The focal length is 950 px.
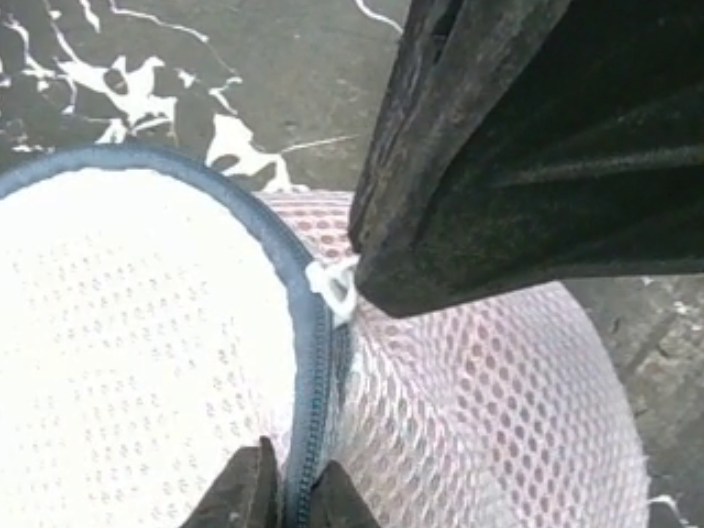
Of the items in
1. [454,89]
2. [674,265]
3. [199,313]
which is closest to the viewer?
[454,89]

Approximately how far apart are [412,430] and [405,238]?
40 mm

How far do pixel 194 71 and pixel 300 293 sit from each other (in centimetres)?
17.2

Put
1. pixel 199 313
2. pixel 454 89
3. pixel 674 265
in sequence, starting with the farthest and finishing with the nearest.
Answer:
pixel 199 313, pixel 674 265, pixel 454 89

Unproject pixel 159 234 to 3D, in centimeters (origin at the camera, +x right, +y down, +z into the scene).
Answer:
(-3.3, -0.5, 16.2)

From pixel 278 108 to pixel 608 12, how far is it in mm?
209

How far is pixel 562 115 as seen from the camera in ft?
0.35

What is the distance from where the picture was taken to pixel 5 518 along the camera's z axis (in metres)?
0.17

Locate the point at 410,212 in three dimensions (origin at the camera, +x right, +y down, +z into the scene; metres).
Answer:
(0.007, -0.006, 0.121)

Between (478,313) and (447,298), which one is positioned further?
(478,313)

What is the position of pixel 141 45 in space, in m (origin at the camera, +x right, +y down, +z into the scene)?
(-0.066, -0.067, 0.299)

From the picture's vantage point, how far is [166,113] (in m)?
0.30

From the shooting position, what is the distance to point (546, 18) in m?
0.09

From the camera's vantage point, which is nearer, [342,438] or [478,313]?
[342,438]

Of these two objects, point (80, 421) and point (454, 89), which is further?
point (80, 421)

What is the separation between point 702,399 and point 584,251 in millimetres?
180

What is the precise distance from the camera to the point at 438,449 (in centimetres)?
15.6

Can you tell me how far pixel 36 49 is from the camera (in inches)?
11.87

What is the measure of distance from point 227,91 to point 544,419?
162 mm

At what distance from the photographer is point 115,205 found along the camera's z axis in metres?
0.17

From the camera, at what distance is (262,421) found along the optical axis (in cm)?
14.5

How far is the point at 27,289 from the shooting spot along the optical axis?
0.579ft
